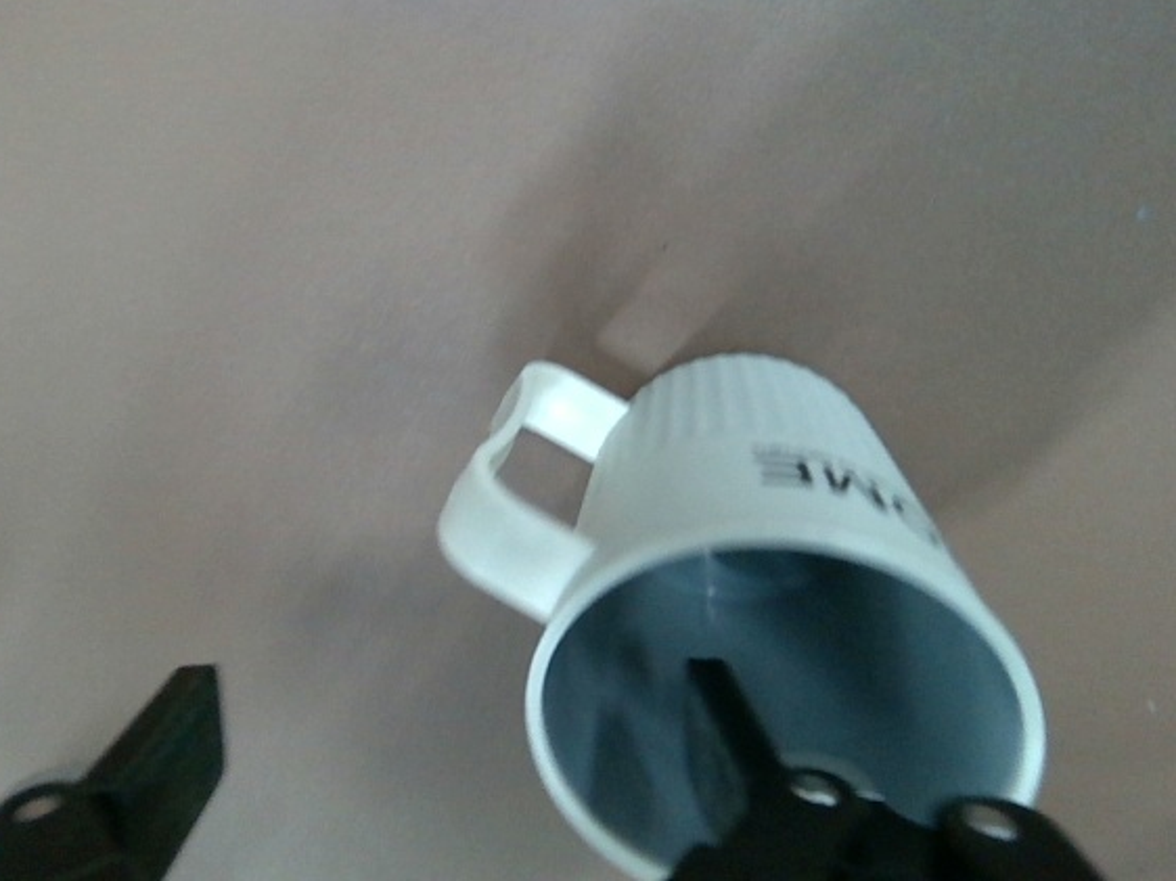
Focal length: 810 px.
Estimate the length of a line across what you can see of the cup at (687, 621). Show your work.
Physical size ≈ 7.9 cm
Edges: (526, 691), (928, 519)
Size in pixels = √((928 − 526)² + (691 − 519)²) = 437 px
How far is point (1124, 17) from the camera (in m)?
0.172
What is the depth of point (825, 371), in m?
0.207
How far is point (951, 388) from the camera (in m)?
0.204
